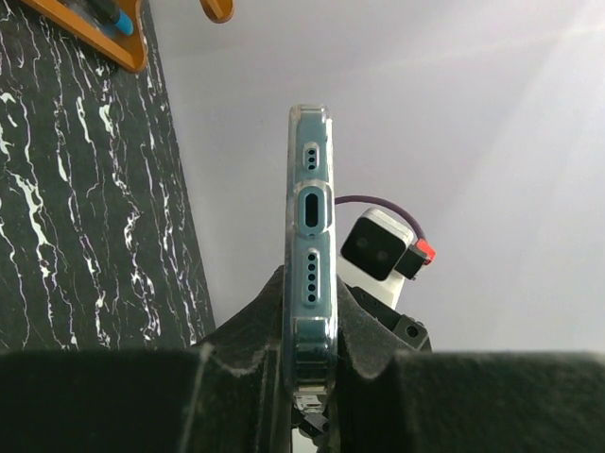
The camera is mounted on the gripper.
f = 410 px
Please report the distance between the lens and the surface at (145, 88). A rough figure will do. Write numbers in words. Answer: sixty-five centimetres
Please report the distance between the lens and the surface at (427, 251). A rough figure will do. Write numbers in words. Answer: thirty-one centimetres
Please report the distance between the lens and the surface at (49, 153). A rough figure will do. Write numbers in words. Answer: forty centimetres
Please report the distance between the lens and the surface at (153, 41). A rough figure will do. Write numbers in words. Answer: seventy-four centimetres
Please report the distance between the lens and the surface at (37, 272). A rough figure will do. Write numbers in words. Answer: thirty-five centimetres
